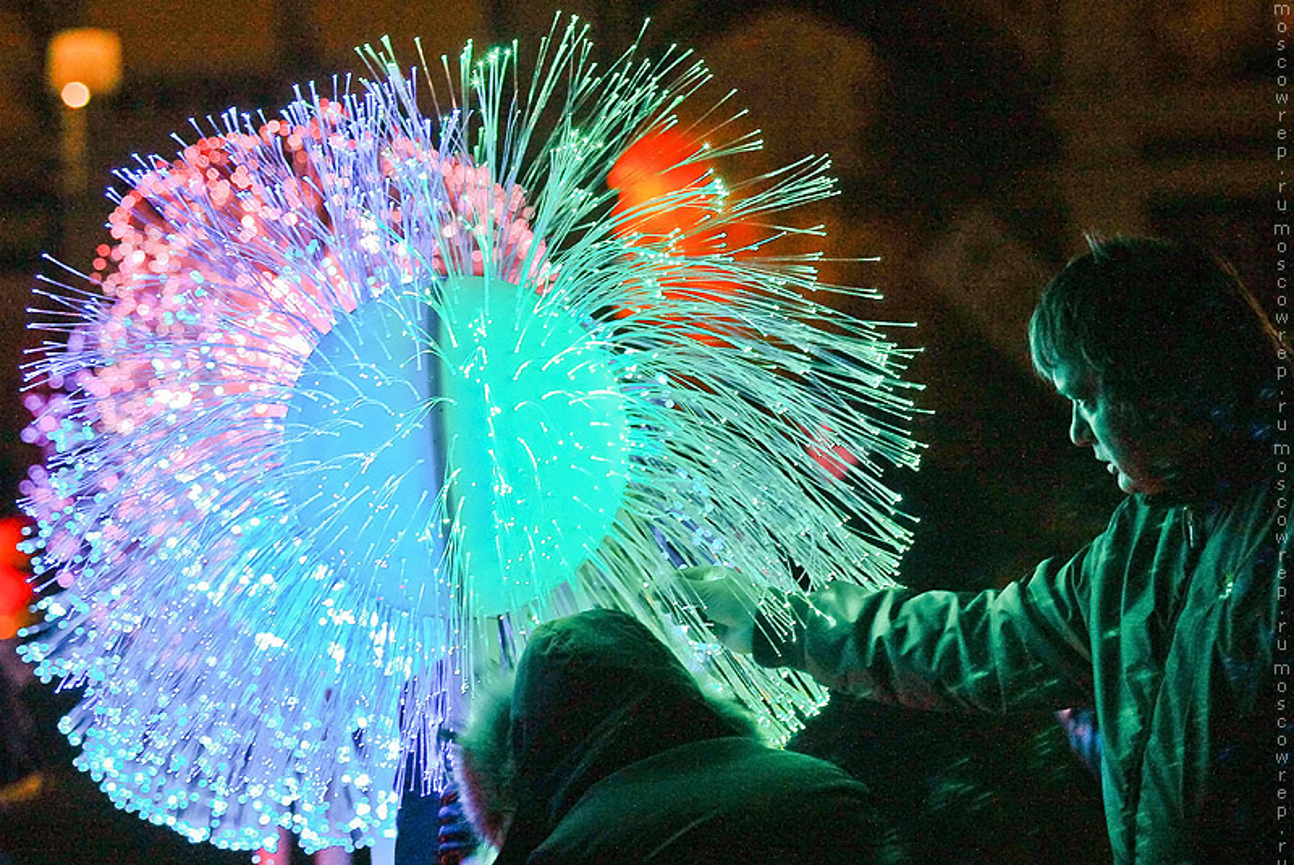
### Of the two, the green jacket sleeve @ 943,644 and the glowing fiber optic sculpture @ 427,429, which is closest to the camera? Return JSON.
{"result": "glowing fiber optic sculpture"}

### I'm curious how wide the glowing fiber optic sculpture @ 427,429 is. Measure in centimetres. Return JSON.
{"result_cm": 84}

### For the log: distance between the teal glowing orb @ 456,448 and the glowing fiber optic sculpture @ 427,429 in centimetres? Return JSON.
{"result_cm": 3}

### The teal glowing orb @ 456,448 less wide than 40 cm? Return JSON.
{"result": true}

